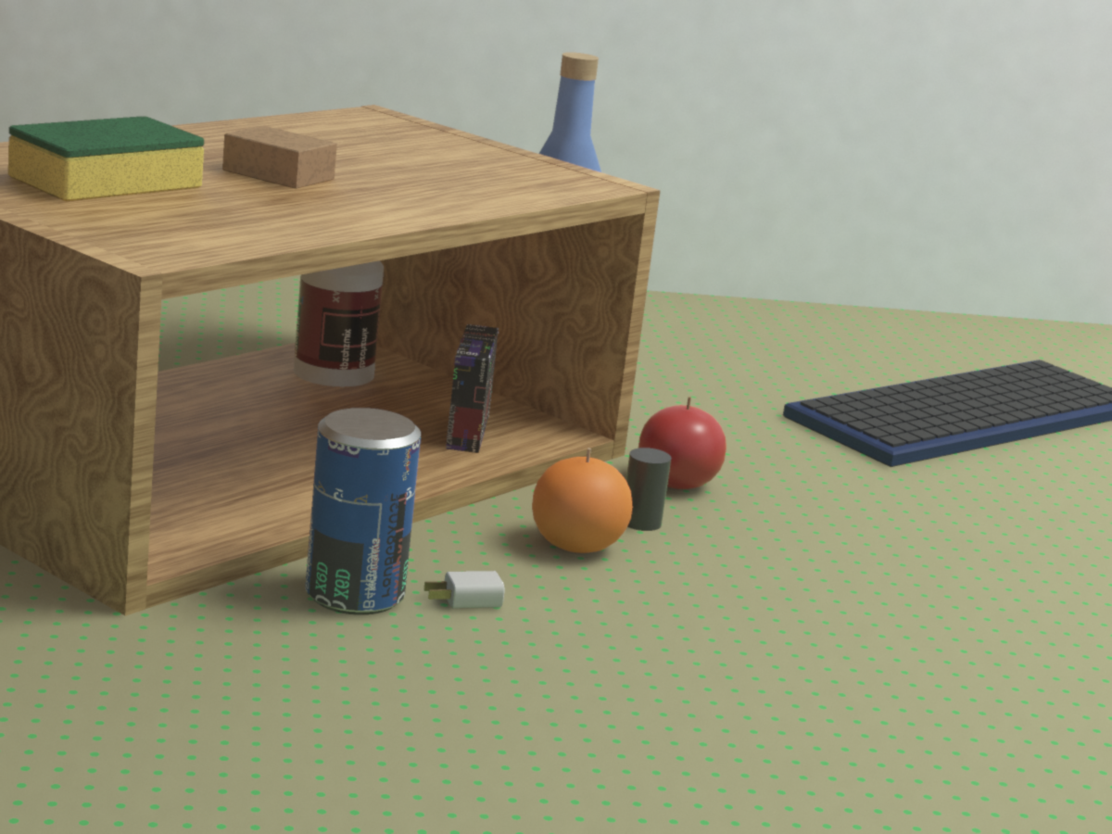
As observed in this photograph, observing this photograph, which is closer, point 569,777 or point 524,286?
point 569,777

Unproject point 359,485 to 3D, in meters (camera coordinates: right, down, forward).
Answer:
(-0.124, 0.043, 1.267)

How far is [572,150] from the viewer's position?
5.395ft

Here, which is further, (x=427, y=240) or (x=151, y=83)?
(x=151, y=83)

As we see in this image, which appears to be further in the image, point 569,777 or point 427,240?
point 427,240

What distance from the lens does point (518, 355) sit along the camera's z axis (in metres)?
1.671

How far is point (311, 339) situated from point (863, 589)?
51.2 cm

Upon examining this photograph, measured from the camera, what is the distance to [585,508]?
140.2cm

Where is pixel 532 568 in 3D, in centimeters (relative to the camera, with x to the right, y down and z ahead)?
(-1.7, 10.6, 140.4)

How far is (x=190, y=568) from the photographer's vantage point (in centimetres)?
130.1

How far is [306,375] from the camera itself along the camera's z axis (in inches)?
65.76

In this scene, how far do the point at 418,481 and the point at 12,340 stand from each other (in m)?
0.334

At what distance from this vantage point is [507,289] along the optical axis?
1.666 m

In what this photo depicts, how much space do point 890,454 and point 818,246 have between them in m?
0.490

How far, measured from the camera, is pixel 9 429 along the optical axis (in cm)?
130.7

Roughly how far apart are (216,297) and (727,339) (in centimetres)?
50.0

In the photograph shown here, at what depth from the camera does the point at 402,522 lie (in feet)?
4.237
